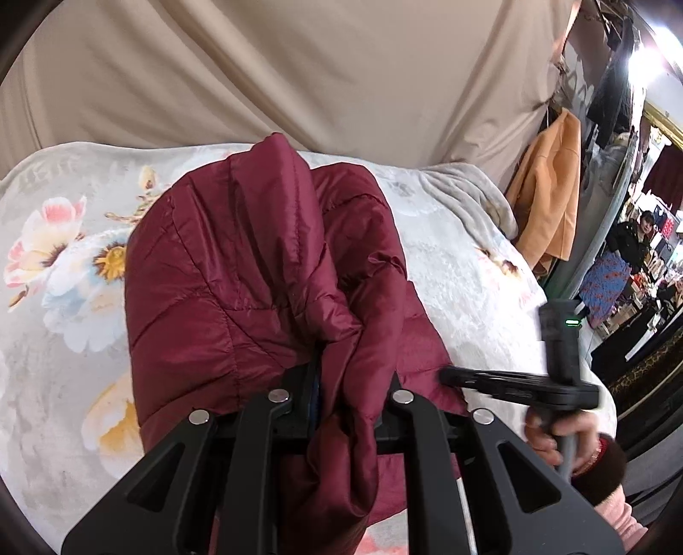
<question>Roughly how far is the spot at pixel [381, 118] from the spot at pixel [567, 286] in the actual scene? (Unit: metres)</question>
<answer>0.883</answer>
<question>Give the depth of the spot at pixel [567, 286] relative to the camera. (Unit: metres)</question>
<answer>0.723</answer>
<question>what depth is the spot at pixel [543, 252] at
(Unit: metres)</question>
<answer>0.638</answer>
<question>Relative to the camera, is the spot at pixel [515, 419] nearer than the spot at pixel [402, 94]?</question>
<answer>yes</answer>
<question>Who is nearer to the camera, the spot at pixel [381, 118] or the spot at pixel [513, 182]?</question>
<answer>spot at pixel [381, 118]</answer>
<question>What distance separates the spot at pixel [451, 109] from the camera? (Unit: metres)</question>
<answer>0.522</answer>
